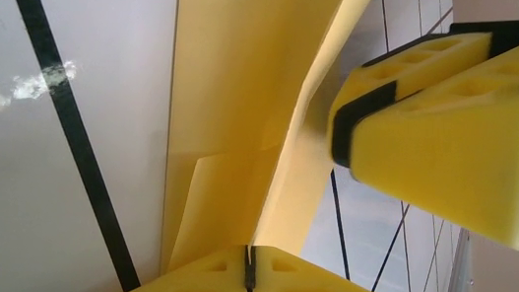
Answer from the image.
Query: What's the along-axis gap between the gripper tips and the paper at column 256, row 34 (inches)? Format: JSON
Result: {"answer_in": 1.5}
